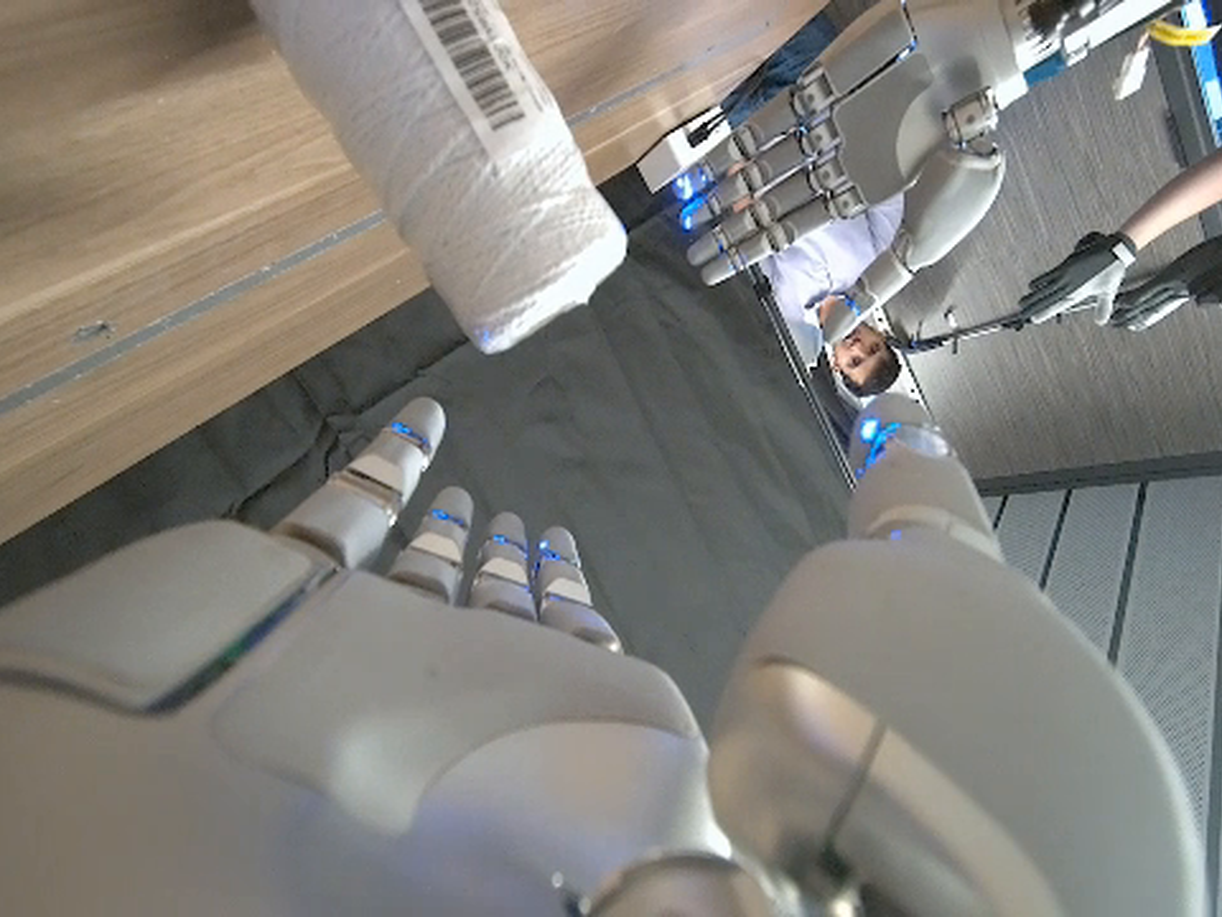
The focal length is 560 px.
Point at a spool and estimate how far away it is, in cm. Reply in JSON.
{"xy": [444, 149], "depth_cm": 12.3}
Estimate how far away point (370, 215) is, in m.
0.327
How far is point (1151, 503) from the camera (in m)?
1.643
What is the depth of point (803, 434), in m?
1.091
